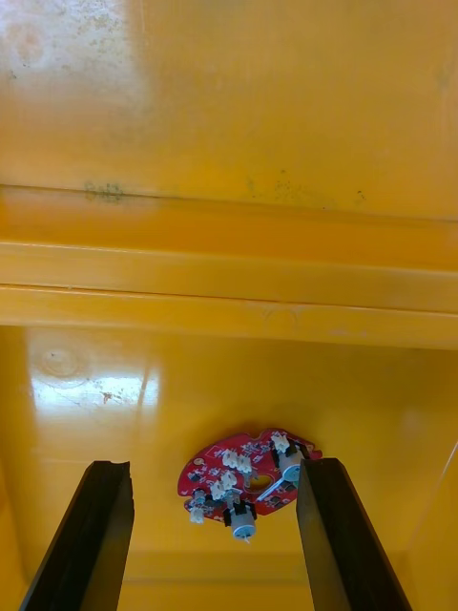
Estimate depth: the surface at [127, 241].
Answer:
I'd say 12.3 centimetres.
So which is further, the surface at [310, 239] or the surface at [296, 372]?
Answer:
The more distant is the surface at [296, 372].
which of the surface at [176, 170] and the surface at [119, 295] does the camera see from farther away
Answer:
The surface at [176, 170], it's more distant.
